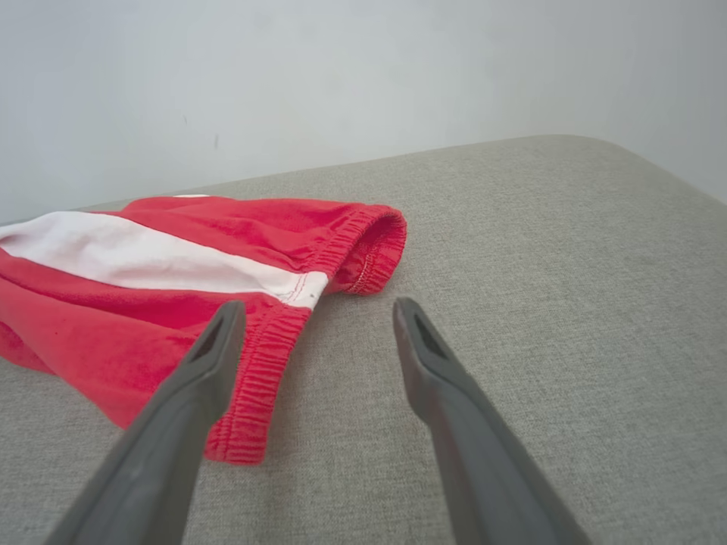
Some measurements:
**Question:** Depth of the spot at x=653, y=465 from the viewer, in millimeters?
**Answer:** around 135 mm

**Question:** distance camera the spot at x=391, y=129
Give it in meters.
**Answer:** around 0.530 m

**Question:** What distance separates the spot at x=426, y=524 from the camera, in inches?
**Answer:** around 4.9 in

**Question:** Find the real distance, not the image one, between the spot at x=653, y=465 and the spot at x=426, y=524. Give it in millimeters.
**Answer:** around 86 mm

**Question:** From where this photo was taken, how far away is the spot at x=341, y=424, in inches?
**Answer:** around 6.0 in

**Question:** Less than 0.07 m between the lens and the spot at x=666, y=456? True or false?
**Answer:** false

